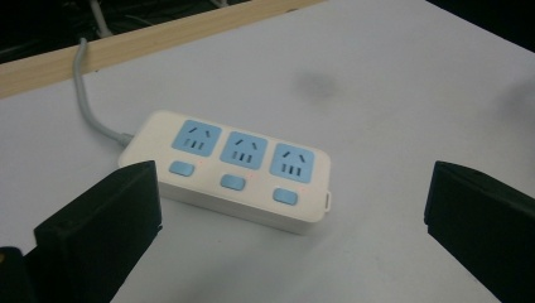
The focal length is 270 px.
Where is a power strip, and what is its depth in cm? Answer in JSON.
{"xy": [235, 172], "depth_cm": 21.9}
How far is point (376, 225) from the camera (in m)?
0.241
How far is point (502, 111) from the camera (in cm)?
35.4
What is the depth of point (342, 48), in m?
0.397
